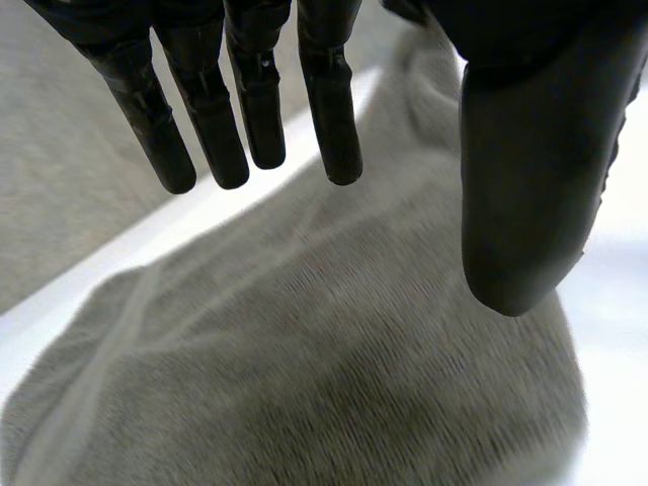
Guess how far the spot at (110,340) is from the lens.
12.9 in
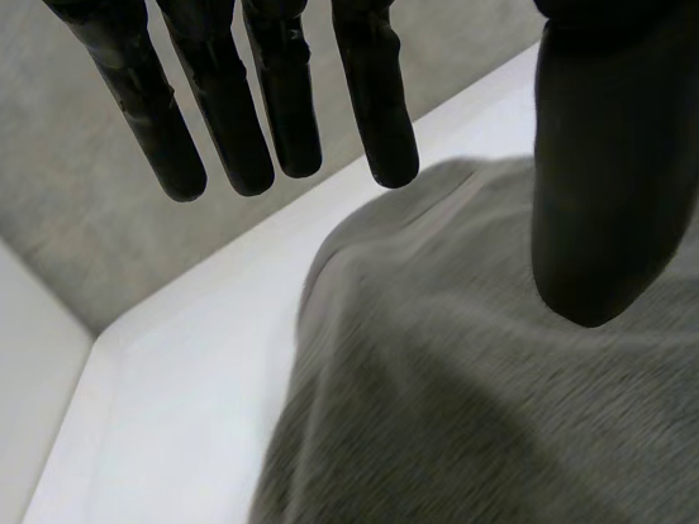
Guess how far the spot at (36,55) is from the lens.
23.5 in
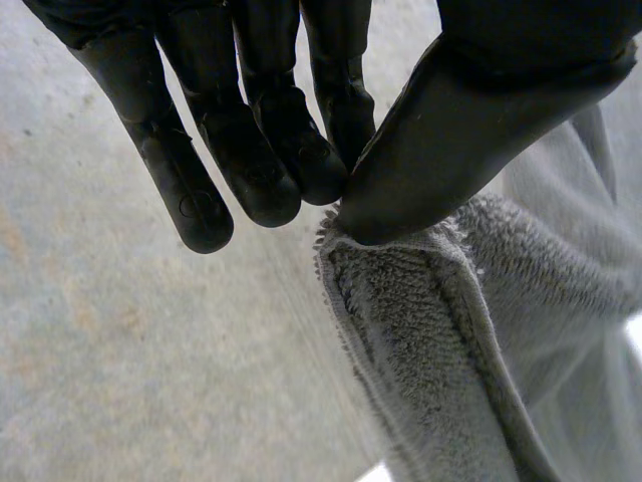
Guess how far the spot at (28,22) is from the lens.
25.0 in
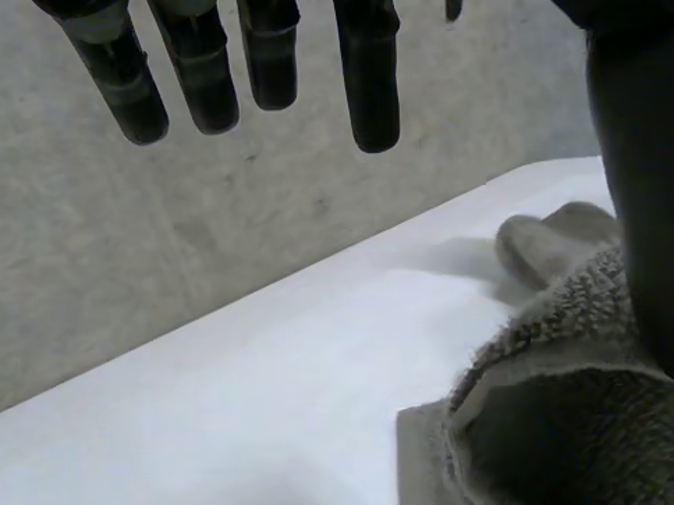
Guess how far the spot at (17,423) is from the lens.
22.4 in
